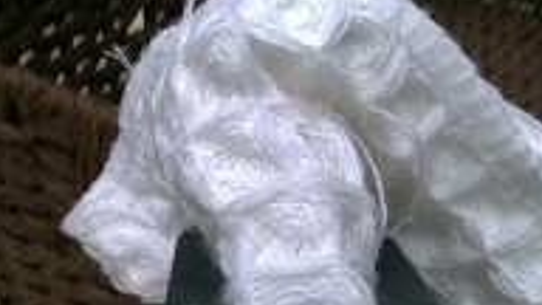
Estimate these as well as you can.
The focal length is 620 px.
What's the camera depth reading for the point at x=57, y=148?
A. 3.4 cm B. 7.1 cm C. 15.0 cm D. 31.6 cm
C. 15.0 cm
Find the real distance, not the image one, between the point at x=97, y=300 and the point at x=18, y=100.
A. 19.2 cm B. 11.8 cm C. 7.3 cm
C. 7.3 cm
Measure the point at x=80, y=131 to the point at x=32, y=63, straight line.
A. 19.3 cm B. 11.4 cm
B. 11.4 cm
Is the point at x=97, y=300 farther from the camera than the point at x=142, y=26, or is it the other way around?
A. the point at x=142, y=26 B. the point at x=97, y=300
A. the point at x=142, y=26
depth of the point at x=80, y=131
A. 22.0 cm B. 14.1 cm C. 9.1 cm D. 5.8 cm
B. 14.1 cm
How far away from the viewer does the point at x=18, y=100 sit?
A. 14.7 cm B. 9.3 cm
A. 14.7 cm
